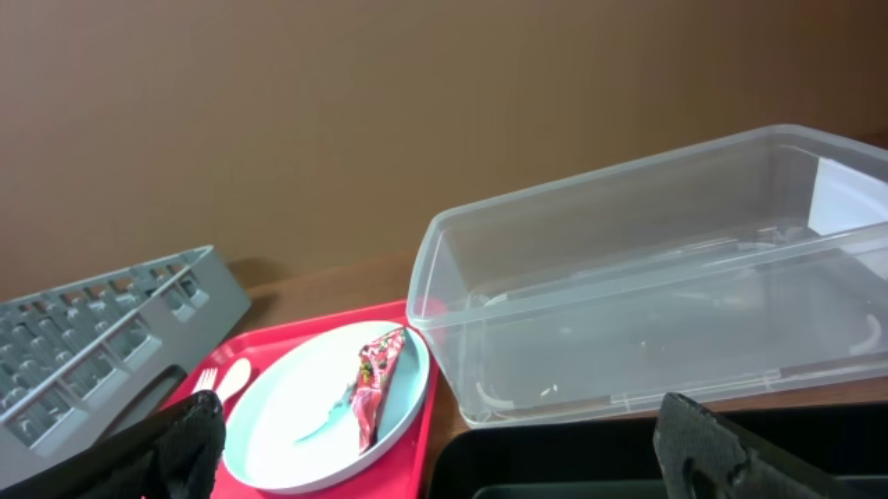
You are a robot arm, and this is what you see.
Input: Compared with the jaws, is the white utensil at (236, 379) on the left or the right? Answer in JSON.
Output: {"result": "left"}
